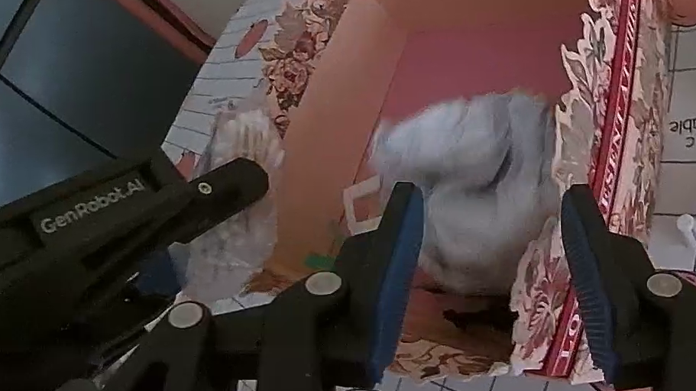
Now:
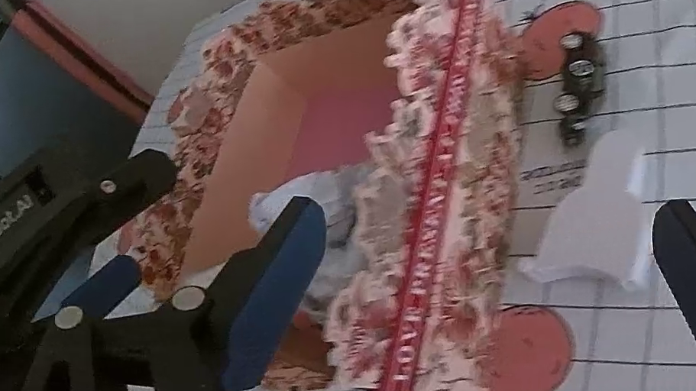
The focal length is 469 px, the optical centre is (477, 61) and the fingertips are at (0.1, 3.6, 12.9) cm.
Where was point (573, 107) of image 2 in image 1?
out of view
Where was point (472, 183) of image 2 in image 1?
[642, 125]
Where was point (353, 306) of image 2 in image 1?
[540, 263]
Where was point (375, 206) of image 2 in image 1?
[568, 136]
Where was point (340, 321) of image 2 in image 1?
[526, 284]
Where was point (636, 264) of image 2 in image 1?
out of view
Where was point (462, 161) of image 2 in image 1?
[636, 97]
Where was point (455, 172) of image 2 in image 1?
[631, 108]
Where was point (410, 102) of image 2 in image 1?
[596, 19]
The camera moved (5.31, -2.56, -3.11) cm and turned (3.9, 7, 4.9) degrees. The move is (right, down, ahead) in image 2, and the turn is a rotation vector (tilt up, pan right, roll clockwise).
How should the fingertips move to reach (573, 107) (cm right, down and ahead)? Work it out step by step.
Same point in image 1: out of view, so can't triangulate
Depth by eye ≈ 25.8 cm
Right of the camera = (x - centre x) * depth / focal length = (573 - 477) * 25.8 / 469 = 5.3 cm
Down from the camera = (y - centre y) * depth / focal length = (107 - 61) * 25.8 / 469 = 2.5 cm
Offset = (right, down, depth) - fingertips = (5.3, 2.5, 25.8) - (0.1, 3.6, 12.9) = (5.2, -1.1, 12.9) cm
If I closed now, would that point be between the fingertips? no
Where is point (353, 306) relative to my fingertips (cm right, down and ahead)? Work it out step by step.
Same point in image 1: (540, 263)
Lens distortion: too large to triangulate
Depth by eye ≈ 15.1 cm
Right of the camera ≈ -4.6 cm
Down from the camera ≈ 9.0 cm
Offset = (right, down, depth) - fingertips = (-4.6, 9.0, 15.1) - (0.1, 3.6, 12.9) = (-4.7, 5.4, 2.2) cm
If I closed now, would that point be between the fingertips? no
